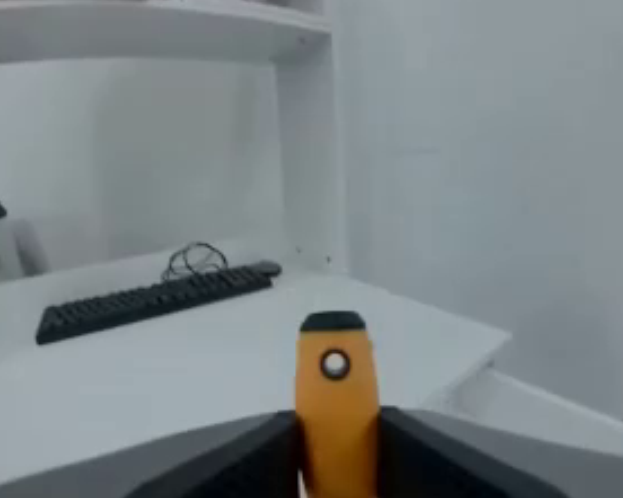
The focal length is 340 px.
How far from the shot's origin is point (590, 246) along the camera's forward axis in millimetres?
749

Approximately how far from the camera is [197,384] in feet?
1.214

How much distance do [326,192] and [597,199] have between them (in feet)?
2.364

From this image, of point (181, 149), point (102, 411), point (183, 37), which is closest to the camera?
point (102, 411)

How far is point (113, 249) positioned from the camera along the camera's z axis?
106.8cm

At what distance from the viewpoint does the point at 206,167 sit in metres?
0.948

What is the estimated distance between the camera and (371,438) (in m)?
0.095

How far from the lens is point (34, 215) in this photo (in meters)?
1.109

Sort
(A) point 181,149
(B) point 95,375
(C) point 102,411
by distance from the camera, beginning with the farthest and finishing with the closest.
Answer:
1. (A) point 181,149
2. (B) point 95,375
3. (C) point 102,411

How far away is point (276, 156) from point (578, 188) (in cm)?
81.2

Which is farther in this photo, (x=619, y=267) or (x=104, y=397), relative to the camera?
(x=619, y=267)

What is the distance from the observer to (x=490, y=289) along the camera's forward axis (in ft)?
2.785

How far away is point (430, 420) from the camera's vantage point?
3.40 inches

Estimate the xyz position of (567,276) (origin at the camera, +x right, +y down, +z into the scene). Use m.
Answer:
(0.692, 0.073, 0.781)

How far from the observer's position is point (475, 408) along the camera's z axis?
0.429 m

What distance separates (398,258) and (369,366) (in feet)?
2.677

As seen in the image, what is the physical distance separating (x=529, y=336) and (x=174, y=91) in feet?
4.086

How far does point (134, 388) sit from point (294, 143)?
0.595m

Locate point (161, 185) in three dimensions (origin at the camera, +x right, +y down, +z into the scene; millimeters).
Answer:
(-455, -191, 985)

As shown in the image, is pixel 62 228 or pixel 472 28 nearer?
pixel 472 28

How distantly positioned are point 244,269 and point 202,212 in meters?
0.335

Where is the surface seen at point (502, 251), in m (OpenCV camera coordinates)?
(0.501, 0.006, 0.819)

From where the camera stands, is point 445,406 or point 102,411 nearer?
point 102,411
